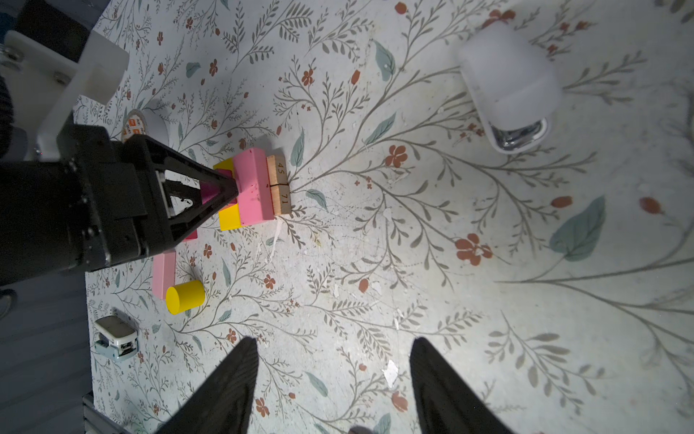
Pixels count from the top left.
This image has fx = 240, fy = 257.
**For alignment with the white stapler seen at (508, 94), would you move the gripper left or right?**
right

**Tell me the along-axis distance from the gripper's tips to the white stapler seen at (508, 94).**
4.9 centimetres

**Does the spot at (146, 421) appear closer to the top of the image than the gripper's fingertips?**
no

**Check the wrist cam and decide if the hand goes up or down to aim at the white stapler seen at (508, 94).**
up

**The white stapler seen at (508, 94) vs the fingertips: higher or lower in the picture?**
higher

